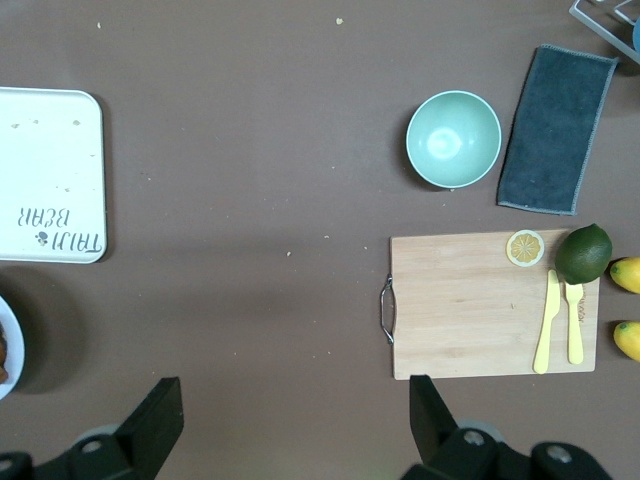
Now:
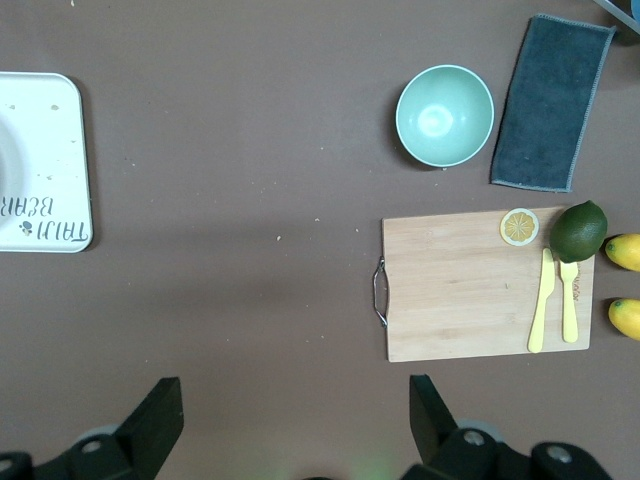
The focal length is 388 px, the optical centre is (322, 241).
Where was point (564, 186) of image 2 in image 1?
[569, 209]
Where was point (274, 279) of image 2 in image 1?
[283, 294]
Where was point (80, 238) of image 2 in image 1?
[94, 249]
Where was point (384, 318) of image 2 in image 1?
[390, 335]
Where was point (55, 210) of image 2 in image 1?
[71, 221]
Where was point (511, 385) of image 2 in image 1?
[516, 406]
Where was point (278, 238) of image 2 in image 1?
[288, 254]
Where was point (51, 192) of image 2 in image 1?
[68, 204]
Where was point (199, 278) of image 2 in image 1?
[209, 291]
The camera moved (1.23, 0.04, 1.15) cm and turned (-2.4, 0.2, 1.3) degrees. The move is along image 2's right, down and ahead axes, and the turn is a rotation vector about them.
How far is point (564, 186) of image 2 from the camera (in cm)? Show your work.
Match in image 1: (569, 209)
Lens distortion: small
With the camera's turn undone = (569, 209) rotated by (2.4, -0.2, -1.3) degrees = (567, 187)
Disparity in x = 567 − 564 = 3 px, too small to triangulate
Estimated depth ≈ 58.3 cm
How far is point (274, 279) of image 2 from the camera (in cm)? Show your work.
Match in image 1: (283, 294)
Lens distortion: small
With the camera's turn undone = (283, 294) rotated by (2.4, -0.2, -1.3) degrees = (283, 278)
Disparity in x = 283 − 274 = 9 px, too small to triangulate
Estimated depth ≈ 61.7 cm
